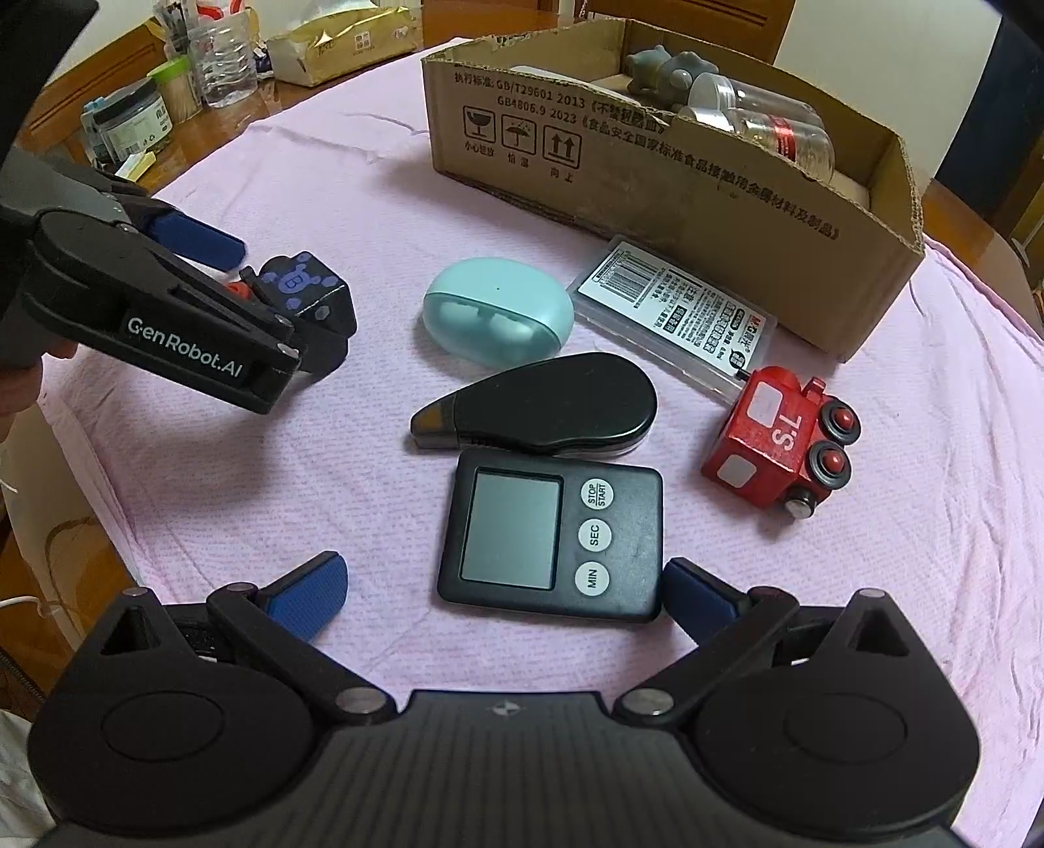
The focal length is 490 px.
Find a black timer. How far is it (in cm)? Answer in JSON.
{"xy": [552, 534], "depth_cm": 14.7}
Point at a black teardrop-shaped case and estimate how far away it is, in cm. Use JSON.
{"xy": [548, 407], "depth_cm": 16.3}
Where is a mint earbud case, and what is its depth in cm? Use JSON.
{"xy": [498, 317], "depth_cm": 17.2}
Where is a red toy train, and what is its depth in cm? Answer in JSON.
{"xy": [776, 444], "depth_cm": 14.1}
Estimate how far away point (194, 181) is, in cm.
26.8
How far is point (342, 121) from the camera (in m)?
0.294
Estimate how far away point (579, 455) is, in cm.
16.4
